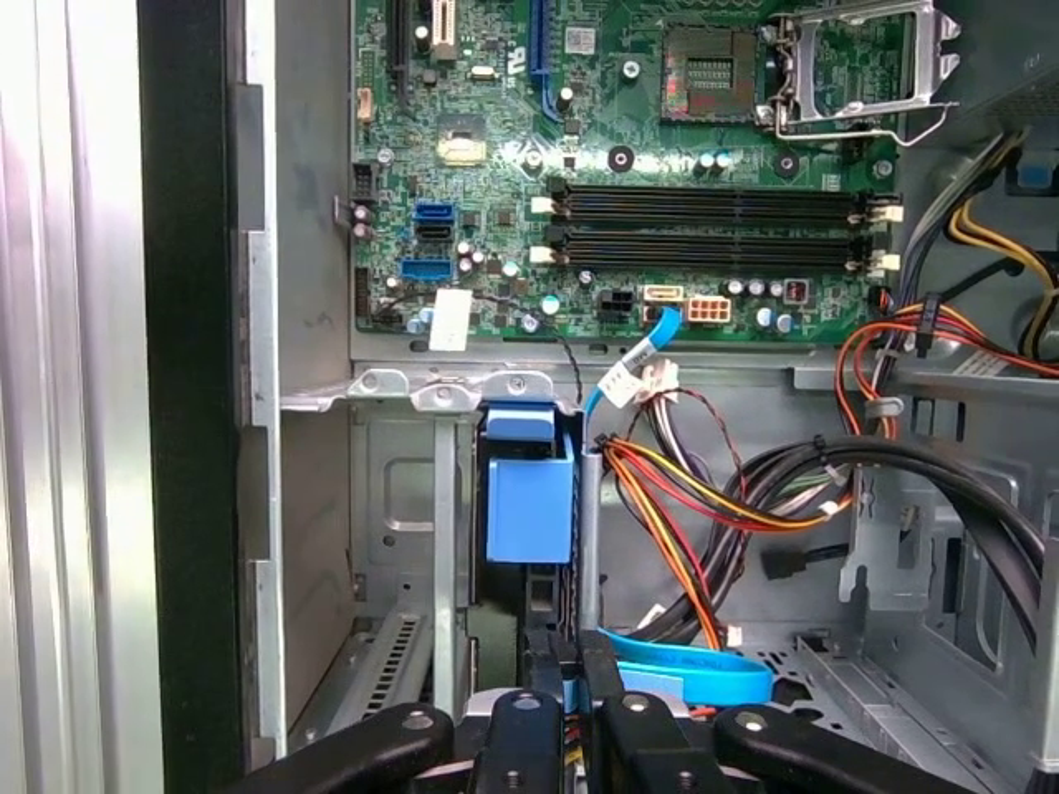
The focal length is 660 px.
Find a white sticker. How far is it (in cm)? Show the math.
Location: (450, 323)
Edges: (447, 351), (453, 290)
Size in the image = √((453 − 447)² + (351 − 290)²) = 61 px
Physical size ≈ 2.4 cm
Distance from the camera = focal length × physical size / size in the image = 660 × 2.4 / 61 = 26.0 cm
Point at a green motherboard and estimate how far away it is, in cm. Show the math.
Location: (568, 161)
Edges: (354, 165), (893, 173)
Size in the image = √((893 − 354)² + (173 − 165)²) = 539 px
Physical size ≈ 24.2 cm
Distance from the camera = focal length × physical size / size in the image = 660 × 24.2 / 539 = 29.6 cm
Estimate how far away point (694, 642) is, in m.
0.259
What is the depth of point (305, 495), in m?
0.246
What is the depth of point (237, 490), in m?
0.149
